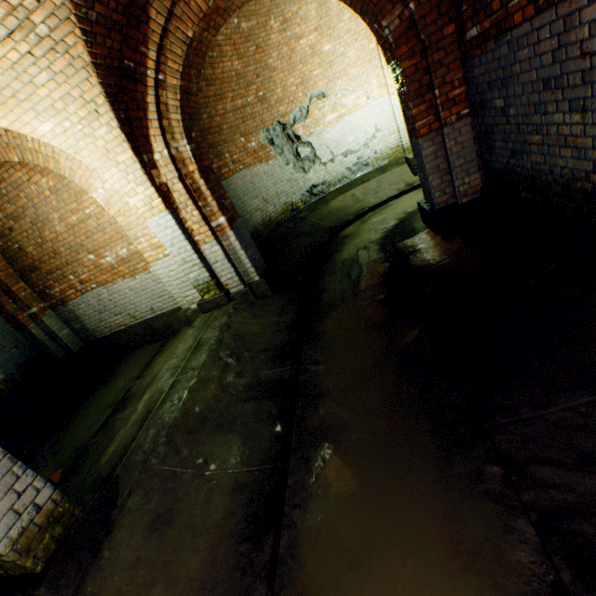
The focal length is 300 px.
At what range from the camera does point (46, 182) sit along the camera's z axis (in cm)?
535

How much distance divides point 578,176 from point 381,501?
3.11 meters

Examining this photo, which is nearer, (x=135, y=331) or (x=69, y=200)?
(x=69, y=200)

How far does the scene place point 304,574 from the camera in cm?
201

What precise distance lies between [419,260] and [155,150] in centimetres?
431

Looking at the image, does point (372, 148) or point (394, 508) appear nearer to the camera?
point (394, 508)

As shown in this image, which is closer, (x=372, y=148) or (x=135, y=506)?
(x=135, y=506)

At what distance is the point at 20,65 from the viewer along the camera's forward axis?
10.9ft

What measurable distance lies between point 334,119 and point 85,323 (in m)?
8.33

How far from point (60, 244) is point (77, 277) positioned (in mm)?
723

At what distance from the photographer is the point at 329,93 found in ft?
26.4

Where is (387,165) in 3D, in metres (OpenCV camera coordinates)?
(2.69, -3.97, 8.92)

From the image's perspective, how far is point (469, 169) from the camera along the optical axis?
4.23 m

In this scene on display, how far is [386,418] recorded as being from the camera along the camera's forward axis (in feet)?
8.89

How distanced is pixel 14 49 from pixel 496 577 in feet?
19.8

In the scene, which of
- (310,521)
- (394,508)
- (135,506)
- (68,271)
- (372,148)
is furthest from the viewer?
(372,148)

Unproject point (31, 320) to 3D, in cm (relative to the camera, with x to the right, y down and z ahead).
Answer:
(-594, 51, 664)

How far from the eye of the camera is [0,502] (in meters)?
2.00

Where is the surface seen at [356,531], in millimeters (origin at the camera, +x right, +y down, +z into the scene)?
(407, 1631, 2084)

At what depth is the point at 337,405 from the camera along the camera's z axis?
3.08m

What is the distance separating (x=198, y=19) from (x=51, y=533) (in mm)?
5538

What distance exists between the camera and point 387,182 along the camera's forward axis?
343 inches

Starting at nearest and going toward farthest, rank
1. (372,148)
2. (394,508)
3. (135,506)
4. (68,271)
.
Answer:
1. (394,508)
2. (135,506)
3. (68,271)
4. (372,148)
